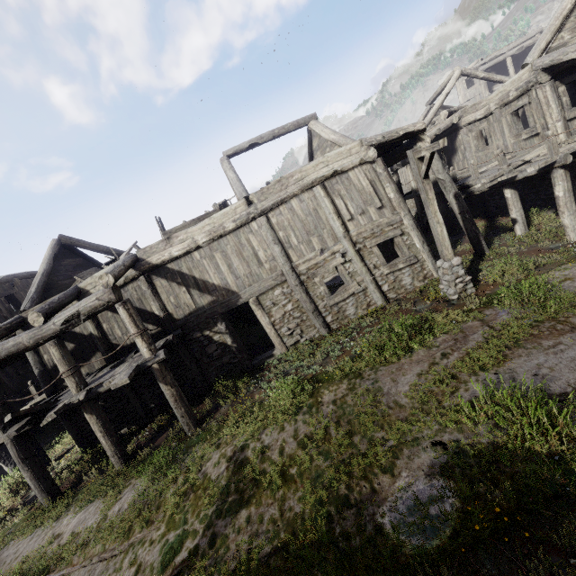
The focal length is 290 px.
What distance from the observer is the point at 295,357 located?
10.0 m

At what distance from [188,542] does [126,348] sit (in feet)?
23.4

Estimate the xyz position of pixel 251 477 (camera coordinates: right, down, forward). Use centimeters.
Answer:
(-76, 397, 604)

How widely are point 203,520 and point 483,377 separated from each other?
6171 mm

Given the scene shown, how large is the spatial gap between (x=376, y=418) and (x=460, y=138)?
16.6 m

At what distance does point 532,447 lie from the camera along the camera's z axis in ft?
13.6

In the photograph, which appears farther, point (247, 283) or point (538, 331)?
point (247, 283)

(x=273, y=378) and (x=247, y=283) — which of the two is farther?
(x=247, y=283)

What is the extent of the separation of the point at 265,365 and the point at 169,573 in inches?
247

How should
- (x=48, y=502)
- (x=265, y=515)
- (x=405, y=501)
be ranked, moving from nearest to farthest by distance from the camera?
(x=405, y=501), (x=265, y=515), (x=48, y=502)

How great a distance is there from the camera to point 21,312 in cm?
1059

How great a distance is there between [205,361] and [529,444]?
9427 millimetres

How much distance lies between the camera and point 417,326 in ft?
27.0

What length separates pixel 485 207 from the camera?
15.9 metres

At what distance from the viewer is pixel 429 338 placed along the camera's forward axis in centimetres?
749

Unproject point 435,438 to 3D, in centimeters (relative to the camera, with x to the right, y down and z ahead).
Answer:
(255, 261, 499)

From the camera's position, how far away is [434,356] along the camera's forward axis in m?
6.93

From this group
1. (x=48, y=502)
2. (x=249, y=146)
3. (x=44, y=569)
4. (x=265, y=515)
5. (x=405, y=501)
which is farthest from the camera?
(x=249, y=146)

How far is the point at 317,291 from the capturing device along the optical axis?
10.9 metres

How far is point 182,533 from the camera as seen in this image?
5.52m

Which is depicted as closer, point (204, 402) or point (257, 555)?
point (257, 555)

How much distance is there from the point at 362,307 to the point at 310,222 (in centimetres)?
377

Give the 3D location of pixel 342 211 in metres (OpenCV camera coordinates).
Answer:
(2.01, -2.80, 10.62)
